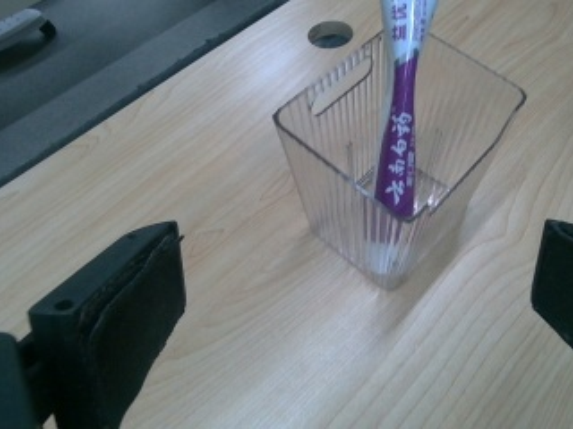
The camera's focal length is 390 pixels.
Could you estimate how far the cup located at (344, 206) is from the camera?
Roughly 213 millimeters from the viewpoint.

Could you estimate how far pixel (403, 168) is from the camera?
Roughly 223 millimeters from the viewpoint.

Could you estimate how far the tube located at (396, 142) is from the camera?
Roughly 217 millimeters from the viewpoint.

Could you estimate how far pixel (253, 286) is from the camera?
Roughly 276 millimeters from the viewpoint.

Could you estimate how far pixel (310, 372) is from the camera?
Roughly 241 millimeters from the viewpoint.

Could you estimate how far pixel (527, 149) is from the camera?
Roughly 302 millimeters from the viewpoint.

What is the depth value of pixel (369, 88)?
About 241 millimeters from the camera.

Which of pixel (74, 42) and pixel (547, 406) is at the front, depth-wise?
Pretty sure it's pixel (547, 406).

